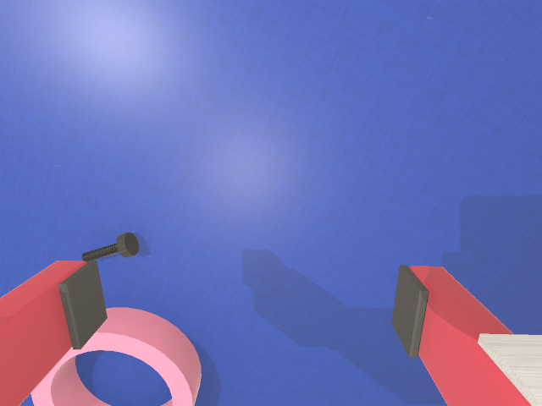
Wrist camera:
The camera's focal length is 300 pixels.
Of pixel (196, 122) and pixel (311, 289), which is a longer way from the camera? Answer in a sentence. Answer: Pixel (311, 289) is deeper.
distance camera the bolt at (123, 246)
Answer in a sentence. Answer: Its depth is about 16.9 cm.
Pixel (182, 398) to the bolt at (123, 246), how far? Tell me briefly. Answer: Around 10.3 cm, point to point.
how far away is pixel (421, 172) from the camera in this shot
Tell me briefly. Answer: Roughly 17.1 cm from the viewpoint.
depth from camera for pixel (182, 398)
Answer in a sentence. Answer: I'd say 18.6 cm.
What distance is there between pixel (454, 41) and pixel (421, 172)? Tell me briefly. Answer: Best guess: 6.8 cm.
